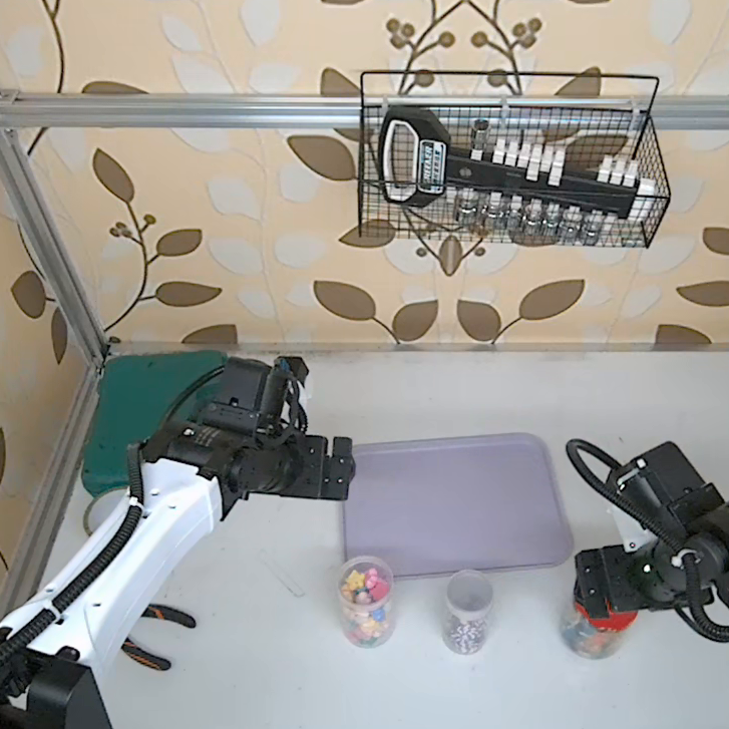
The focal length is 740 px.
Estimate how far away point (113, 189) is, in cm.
104.0
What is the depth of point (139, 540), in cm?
51.3
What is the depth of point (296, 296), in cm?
118.1
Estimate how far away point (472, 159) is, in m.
0.851
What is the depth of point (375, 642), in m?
0.900
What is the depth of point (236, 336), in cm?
124.9
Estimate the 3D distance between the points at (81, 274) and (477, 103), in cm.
66.5
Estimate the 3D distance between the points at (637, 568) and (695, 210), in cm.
59.9
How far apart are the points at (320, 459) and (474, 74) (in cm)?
52.5
